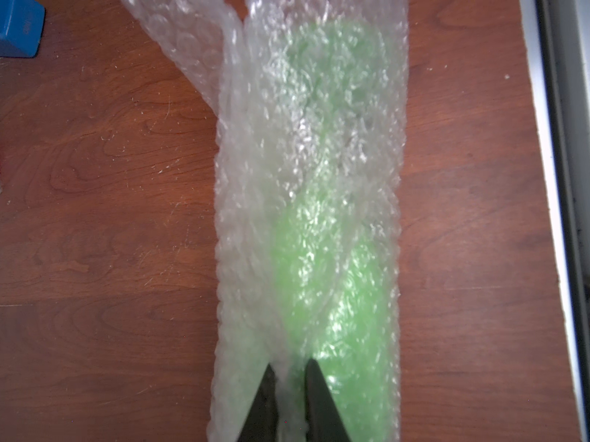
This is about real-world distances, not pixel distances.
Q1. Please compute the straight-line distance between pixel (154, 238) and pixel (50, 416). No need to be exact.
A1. About 0.20 m, straight-line.

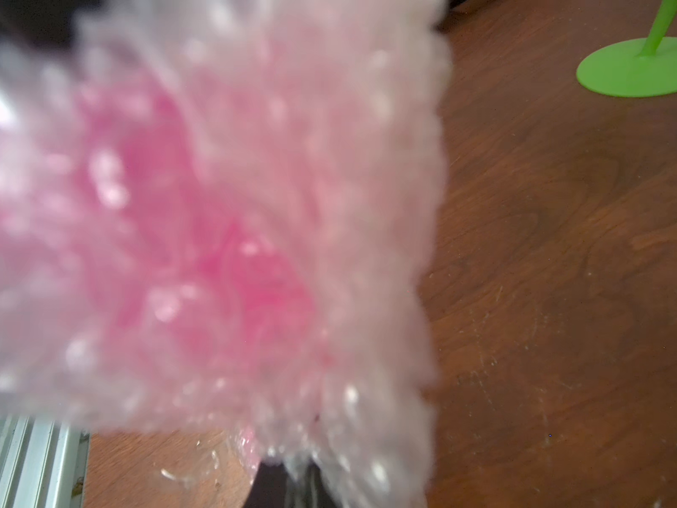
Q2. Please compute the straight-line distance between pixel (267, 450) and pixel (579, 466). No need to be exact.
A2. About 0.13 m, straight-line.

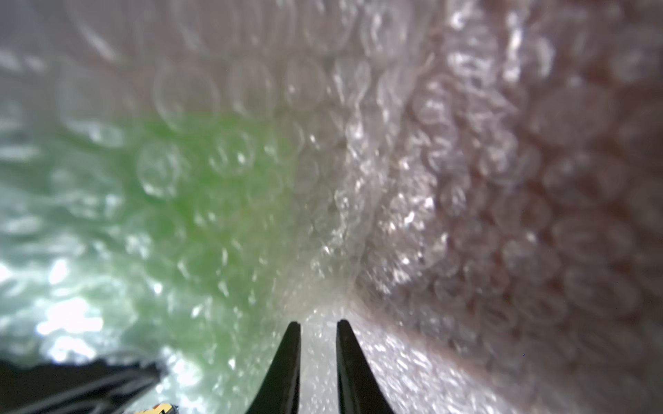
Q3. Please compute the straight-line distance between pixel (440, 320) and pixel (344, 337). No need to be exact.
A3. About 0.04 m, straight-line.

